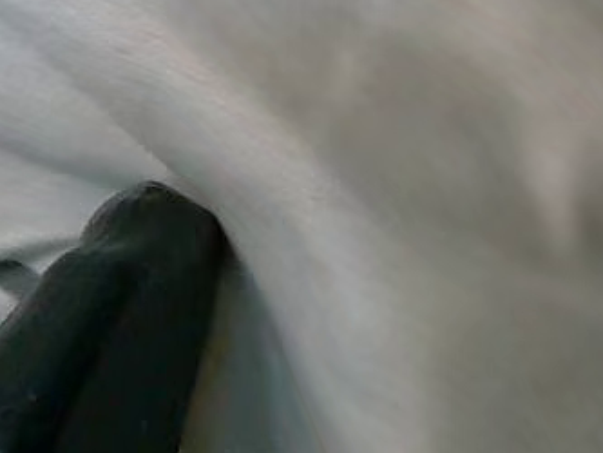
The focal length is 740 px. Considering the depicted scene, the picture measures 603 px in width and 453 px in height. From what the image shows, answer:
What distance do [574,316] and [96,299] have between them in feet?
0.190

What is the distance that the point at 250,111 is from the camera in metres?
0.090

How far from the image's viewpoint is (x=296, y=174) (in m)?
0.089

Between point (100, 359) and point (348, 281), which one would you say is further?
point (348, 281)

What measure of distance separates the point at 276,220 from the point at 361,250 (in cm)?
1.1

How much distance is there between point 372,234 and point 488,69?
29 millimetres

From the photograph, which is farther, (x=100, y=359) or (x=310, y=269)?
(x=310, y=269)

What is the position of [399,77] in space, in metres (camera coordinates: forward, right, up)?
(0.093, 0.013, 0.019)

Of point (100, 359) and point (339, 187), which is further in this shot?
point (339, 187)

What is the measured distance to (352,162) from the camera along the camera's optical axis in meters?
0.090

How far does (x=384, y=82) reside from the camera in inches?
3.63

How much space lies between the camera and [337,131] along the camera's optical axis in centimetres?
9.0

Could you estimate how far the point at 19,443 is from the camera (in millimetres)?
60

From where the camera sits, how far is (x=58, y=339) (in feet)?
0.219

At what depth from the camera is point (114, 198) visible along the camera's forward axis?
0.092 metres

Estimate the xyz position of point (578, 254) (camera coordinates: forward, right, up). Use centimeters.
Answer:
(9.5, 3.7, -0.4)

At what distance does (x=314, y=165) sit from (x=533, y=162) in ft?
0.099

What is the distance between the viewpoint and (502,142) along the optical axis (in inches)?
3.74

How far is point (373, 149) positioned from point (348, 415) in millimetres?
32

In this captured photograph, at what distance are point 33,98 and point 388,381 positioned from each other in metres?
0.055

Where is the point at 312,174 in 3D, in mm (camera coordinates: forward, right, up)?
(89, 2, 6)
